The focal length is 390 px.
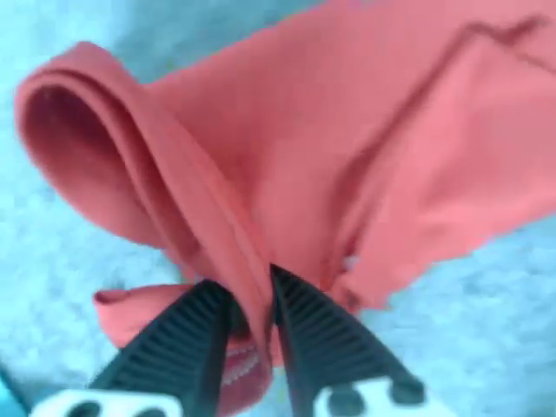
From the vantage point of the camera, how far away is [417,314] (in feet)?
0.687

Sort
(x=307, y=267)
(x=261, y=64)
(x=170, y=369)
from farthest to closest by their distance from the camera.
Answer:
(x=307, y=267), (x=261, y=64), (x=170, y=369)

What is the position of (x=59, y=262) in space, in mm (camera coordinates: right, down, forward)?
(-108, 27, 197)

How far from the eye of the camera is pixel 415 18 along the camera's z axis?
0.508 ft

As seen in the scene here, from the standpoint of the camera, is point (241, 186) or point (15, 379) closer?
point (241, 186)

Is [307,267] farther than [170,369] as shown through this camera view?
Yes

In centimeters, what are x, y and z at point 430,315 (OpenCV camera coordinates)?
(8.2, 5.7, 21.0)

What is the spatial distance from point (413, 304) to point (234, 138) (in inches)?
5.05

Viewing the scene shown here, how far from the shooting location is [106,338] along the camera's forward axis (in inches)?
8.34

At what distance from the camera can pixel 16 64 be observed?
0.165 meters

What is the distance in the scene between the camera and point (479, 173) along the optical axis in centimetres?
15.9

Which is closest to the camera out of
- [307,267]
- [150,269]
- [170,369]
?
[170,369]

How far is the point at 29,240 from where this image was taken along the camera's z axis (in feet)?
0.631

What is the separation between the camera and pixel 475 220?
16.5cm

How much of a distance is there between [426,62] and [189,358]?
0.465 ft

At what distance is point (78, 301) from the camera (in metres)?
0.204

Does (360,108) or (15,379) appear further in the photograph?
(15,379)

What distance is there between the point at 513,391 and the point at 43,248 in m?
0.270

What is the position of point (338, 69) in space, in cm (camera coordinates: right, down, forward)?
(2.5, -5.7, 16.0)

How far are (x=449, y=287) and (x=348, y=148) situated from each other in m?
0.099

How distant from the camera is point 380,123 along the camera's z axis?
0.519 ft

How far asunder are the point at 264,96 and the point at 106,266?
117 millimetres

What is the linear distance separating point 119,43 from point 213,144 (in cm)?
5.7
